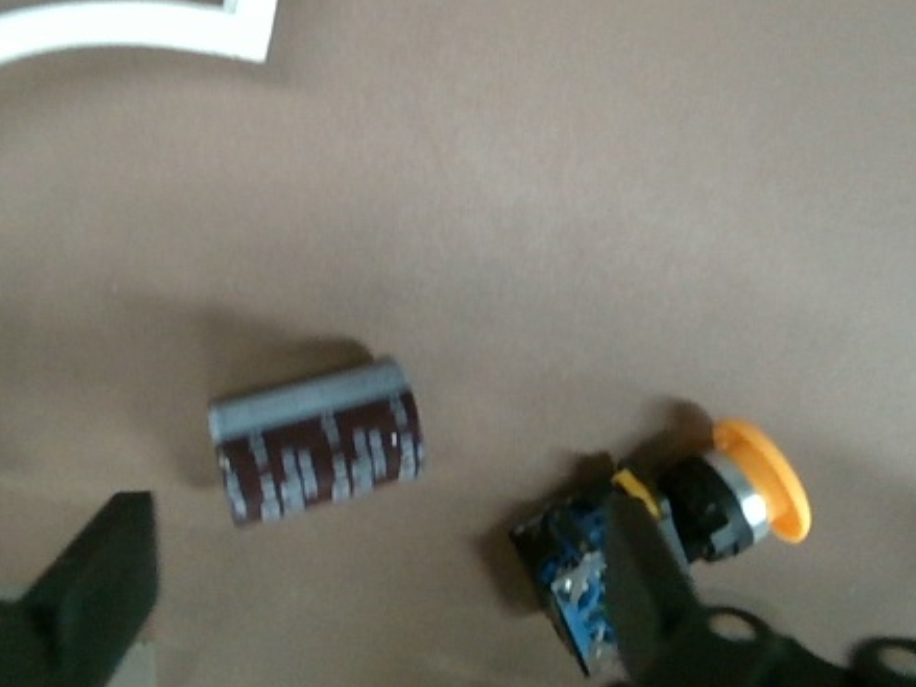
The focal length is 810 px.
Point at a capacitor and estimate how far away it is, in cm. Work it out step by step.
Location: (318, 439)
Opposite edges: (222, 467), (418, 416)
Size in the image = sqrt((418 - 222)**2 + (467 - 416)**2) = 203 px
Actual size ~ 4.6 cm
Distance = focal length * actual size / size in the image = 810 * 4.6 / 203 = 18.4 cm
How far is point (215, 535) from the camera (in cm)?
20.3
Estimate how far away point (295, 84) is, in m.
0.19
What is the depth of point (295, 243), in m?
0.20
